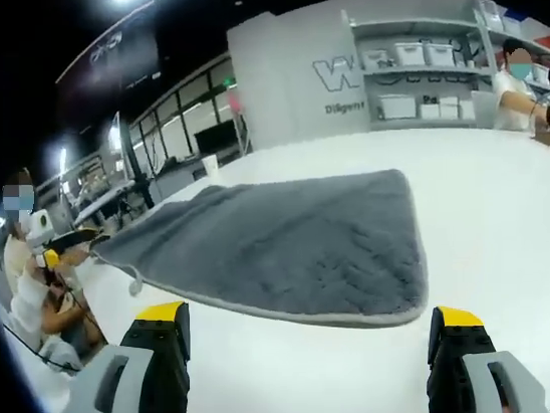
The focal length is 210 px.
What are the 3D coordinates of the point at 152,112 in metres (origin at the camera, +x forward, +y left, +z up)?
(4.493, 3.302, 2.442)

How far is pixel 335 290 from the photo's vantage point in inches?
6.31

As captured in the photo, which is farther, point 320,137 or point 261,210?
point 320,137

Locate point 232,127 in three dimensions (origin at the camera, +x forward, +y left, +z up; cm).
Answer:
(340.0, 75.3, 134.2)

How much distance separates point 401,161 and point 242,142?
2.73m

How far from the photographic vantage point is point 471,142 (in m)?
0.46

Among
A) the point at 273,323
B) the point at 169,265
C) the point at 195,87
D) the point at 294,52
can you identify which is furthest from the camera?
the point at 195,87

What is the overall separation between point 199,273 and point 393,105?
7.870 feet

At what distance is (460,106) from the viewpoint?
145.8 cm

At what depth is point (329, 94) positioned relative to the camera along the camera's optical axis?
243.0cm

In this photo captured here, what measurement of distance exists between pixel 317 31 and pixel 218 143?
8.211 feet

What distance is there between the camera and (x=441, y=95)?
69.21 inches

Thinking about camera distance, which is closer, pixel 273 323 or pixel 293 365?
pixel 293 365

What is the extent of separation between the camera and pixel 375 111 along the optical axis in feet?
7.39

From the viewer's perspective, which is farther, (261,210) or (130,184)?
(130,184)

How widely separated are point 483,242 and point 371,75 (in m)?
2.71

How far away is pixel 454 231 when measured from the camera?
0.17m

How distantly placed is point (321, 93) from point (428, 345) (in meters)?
2.89

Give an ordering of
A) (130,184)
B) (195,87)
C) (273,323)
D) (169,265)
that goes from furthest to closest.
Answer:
(195,87) > (130,184) > (169,265) > (273,323)

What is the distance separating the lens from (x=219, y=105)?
3.61 m

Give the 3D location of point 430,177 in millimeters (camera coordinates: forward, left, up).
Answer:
(312, -282, 56)

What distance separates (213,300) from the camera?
0.19m

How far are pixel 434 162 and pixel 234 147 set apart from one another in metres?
2.83
